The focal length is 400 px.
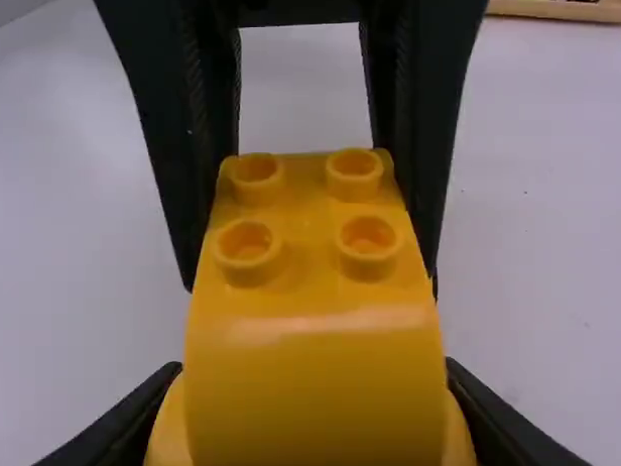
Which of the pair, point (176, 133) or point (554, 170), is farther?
point (554, 170)

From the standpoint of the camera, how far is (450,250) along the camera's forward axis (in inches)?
5.61

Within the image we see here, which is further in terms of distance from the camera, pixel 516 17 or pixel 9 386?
pixel 516 17

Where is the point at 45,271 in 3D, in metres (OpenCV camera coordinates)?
(-0.088, 0.013, 0.130)

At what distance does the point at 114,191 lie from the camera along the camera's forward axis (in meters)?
0.161

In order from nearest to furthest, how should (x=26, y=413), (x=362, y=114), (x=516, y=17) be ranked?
(x=26, y=413)
(x=362, y=114)
(x=516, y=17)

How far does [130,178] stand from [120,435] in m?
0.128

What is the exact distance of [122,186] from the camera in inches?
6.42

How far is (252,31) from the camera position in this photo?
29.5 centimetres

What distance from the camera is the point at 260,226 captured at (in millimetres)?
61

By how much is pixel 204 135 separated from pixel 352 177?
0.084 ft

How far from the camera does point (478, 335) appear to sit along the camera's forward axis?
0.388ft

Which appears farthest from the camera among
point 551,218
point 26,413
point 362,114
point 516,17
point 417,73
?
point 516,17

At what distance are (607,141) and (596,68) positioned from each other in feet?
0.336

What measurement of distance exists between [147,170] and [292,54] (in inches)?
5.73

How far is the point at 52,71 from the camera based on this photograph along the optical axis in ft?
0.780

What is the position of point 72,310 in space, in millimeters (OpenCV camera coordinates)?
(-73, 24, 120)

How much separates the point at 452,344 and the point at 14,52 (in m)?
0.308

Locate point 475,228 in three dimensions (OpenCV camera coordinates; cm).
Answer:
(6.3, -0.2, 15.2)

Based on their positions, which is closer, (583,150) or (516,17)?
(583,150)

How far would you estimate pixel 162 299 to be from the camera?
0.124 meters

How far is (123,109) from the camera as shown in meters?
0.208

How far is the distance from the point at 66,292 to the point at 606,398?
0.161 metres
